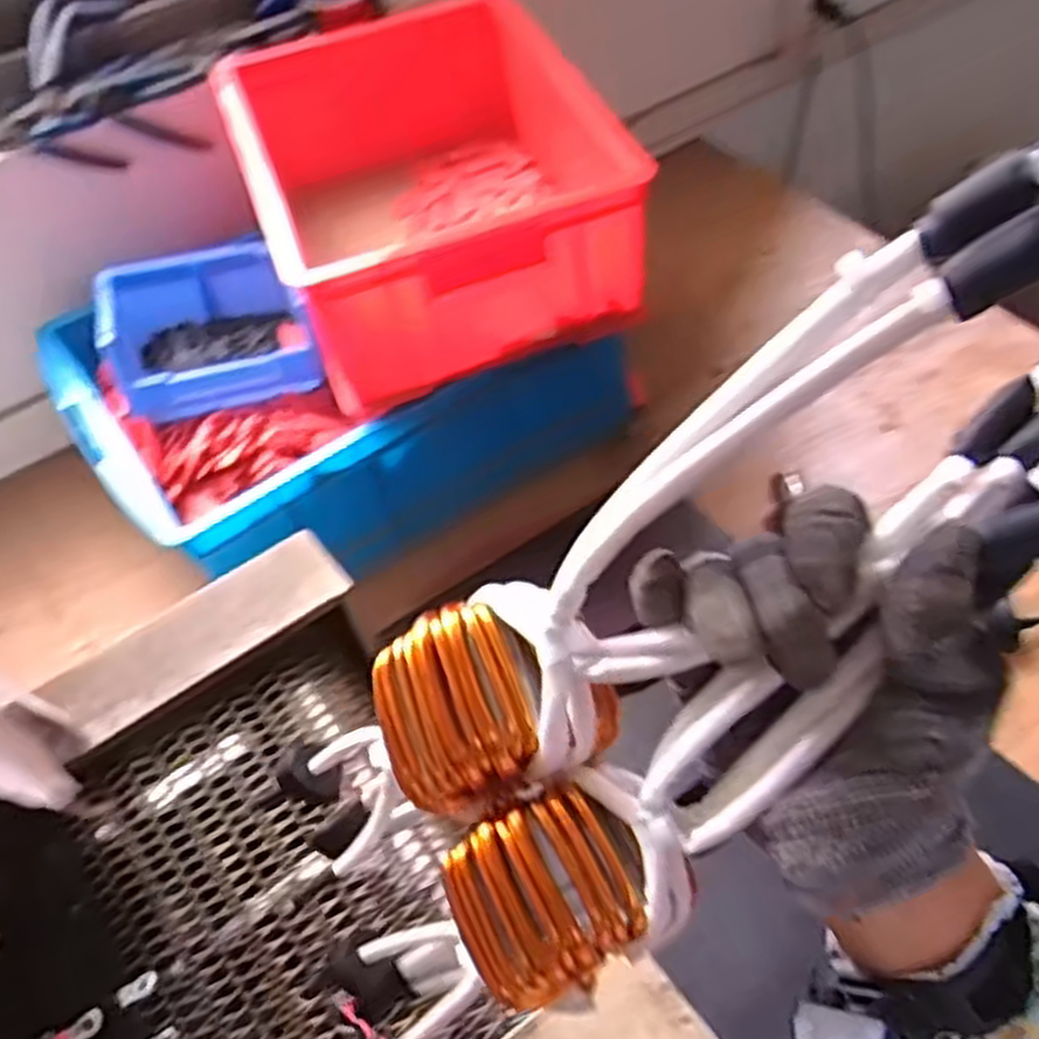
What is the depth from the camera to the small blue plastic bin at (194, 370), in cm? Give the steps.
Opposite edges: (98, 355), (303, 310)
Real size across the line of sight ~ 20.4 cm
Size in pixels = sqrt((303 - 98)**2 + (355 - 310)**2) = 210 px
Focal length ~ 910 px
Depth = focal length * real size / size in pixels = 910 * 20.4 / 210 = 88.4 cm
